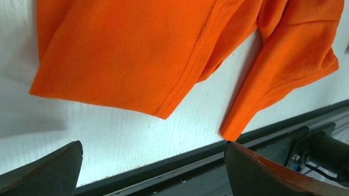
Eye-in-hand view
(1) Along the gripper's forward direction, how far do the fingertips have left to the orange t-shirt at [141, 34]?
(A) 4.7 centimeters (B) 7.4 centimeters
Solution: (A) 4.7 centimeters
